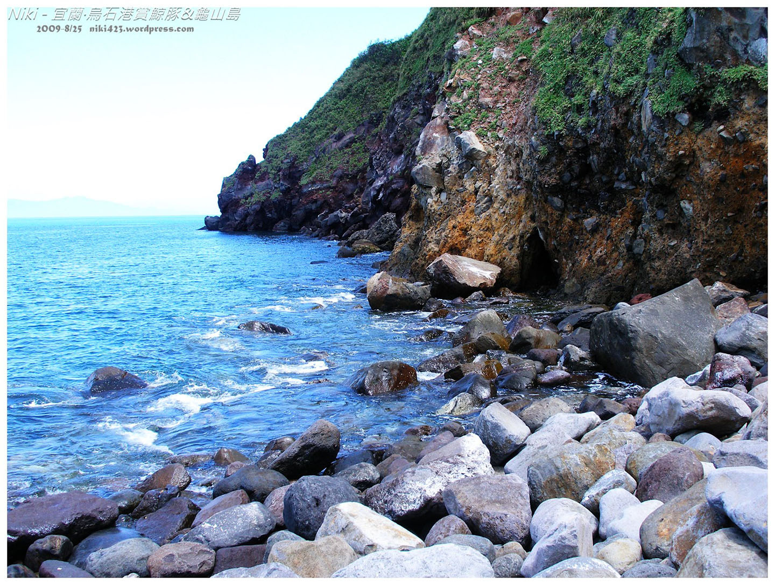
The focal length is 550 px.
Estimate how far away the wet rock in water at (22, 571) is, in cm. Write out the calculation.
Endpoints: (6, 576), (38, 576)
Real span ≈ 31.3 cm
Span in pixels = 38 − 6 = 32 px
Distance from the camera = focal length × real span / span in pixels = 550 × 31.3 / 32 = 538.0 cm
